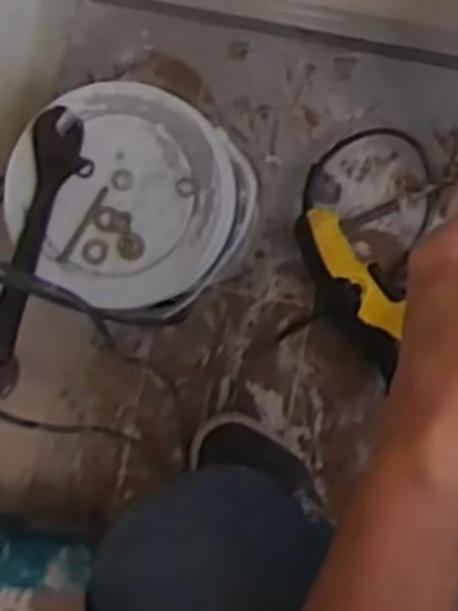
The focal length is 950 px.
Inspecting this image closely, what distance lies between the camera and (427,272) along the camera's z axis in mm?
393

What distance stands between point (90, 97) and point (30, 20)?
0.16 metres

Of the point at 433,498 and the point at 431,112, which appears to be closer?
the point at 433,498

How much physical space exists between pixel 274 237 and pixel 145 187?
0.21 meters

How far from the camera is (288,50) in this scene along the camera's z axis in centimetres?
85.9

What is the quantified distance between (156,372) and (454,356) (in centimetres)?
54.8

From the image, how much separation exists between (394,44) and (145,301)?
1.059 ft

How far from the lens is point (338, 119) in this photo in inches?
34.79

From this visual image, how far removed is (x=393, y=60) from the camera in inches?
32.95

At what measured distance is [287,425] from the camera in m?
0.90

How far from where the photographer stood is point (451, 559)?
390 millimetres

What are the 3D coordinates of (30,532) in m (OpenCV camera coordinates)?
(-0.174, 0.198, 0.900)

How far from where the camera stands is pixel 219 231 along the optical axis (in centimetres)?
72.8

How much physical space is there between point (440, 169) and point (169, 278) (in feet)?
0.98

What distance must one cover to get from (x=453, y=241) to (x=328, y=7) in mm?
457

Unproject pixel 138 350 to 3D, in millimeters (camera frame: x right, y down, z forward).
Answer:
(-84, 40, 914)

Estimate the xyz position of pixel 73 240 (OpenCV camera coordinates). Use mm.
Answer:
(-115, -50, 718)

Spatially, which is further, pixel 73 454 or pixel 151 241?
pixel 73 454

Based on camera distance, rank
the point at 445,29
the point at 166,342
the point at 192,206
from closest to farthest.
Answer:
the point at 192,206
the point at 445,29
the point at 166,342

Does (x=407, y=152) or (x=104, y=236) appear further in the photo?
(x=407, y=152)

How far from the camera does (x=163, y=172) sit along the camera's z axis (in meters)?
0.71

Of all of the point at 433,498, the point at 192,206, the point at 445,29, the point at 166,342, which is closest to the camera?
the point at 433,498

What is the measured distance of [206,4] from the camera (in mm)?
828
